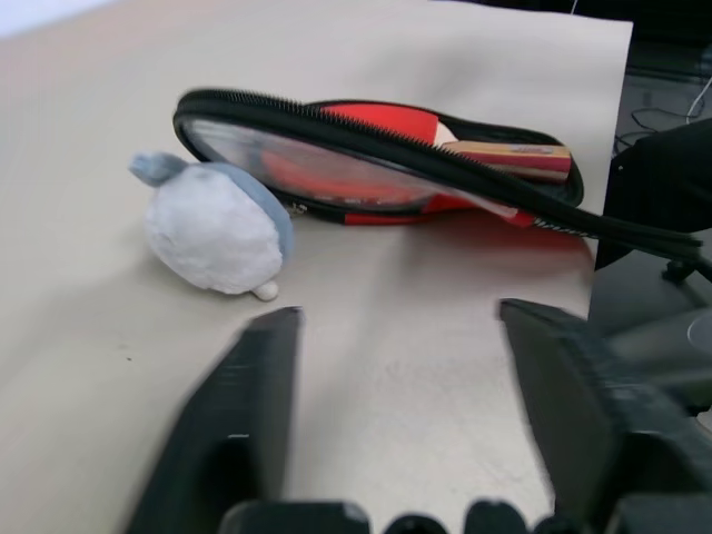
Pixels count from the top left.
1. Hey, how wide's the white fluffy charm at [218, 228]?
It's about 0.068 m across.
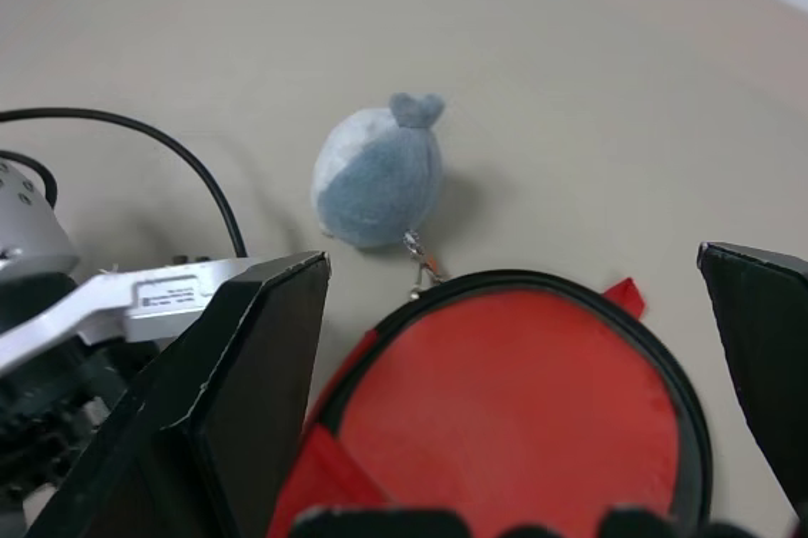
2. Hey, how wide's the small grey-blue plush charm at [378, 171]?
It's about 0.068 m across.
